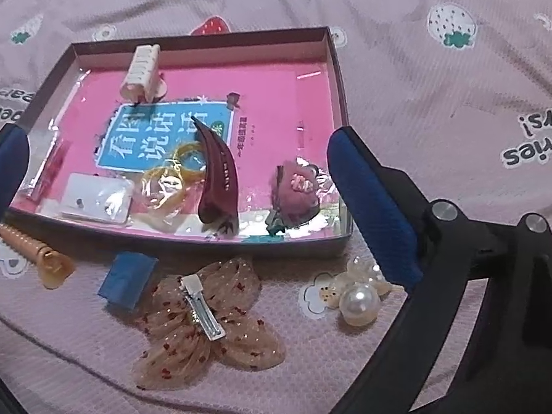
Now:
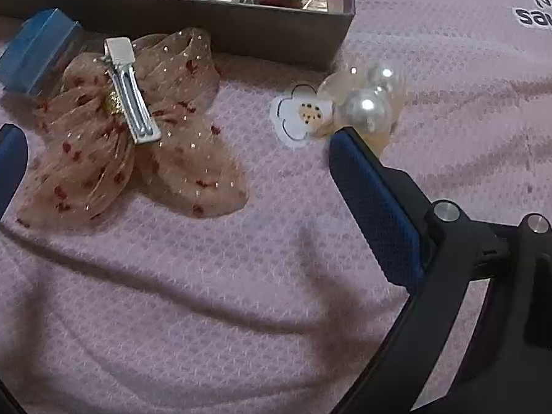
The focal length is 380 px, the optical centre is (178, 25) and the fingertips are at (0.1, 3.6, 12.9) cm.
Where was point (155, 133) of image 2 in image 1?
[222, 333]
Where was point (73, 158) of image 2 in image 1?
[171, 353]
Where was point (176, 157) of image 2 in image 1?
[236, 343]
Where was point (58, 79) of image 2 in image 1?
[150, 297]
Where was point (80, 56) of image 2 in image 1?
[163, 283]
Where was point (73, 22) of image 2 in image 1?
[153, 259]
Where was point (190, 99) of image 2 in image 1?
[242, 305]
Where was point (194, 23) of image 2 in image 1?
[240, 253]
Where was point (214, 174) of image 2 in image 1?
[262, 347]
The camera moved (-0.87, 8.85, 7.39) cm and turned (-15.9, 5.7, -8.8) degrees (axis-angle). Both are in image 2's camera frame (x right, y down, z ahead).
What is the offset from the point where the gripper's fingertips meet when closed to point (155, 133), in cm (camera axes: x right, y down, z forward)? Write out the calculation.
In image 1: (222, 333)
Lens distortion: too large to triangulate
Depth ≈ 13.8 cm
Right of the camera = (x − centre x) × depth ÷ focal length = (155 − 178) × 13.8 ÷ 380 = -0.8 cm
Down from the camera = (y − centre y) × depth ÷ focal length = (133 − 25) × 13.8 ÷ 380 = 3.9 cm
From the fingertips = (right, down, depth) − fingertips = (-0.8, 3.9, 13.8) − (0.1, 3.6, 12.9) = (-0.9, 0.3, 0.9) cm
Between the fingers? maybe
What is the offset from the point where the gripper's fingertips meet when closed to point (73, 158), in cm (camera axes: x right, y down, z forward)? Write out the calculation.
In image 1: (171, 353)
Lens distortion: too large to triangulate
Depth ≈ 13.2 cm
Right of the camera ≈ -3.9 cm
Down from the camera ≈ 4.9 cm
From the fingertips = (right, down, depth) − fingertips = (-3.9, 4.9, 13.2) − (0.1, 3.6, 12.9) = (-4.0, 1.3, 0.3) cm
Between the fingers? maybe
